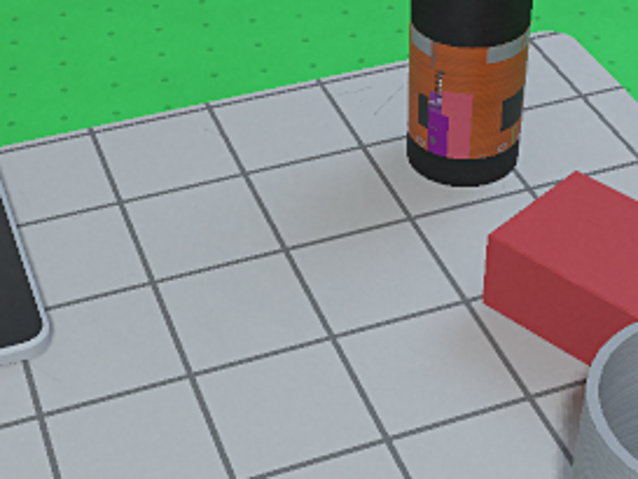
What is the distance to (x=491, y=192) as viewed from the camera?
553mm

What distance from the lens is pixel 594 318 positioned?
0.455m

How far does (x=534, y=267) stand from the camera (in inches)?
18.35

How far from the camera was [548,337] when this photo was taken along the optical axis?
1.572 ft

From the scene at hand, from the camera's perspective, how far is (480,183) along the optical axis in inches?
21.87

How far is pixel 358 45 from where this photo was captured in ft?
2.126

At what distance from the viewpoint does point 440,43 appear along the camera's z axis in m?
0.516

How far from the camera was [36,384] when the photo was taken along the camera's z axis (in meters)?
0.472
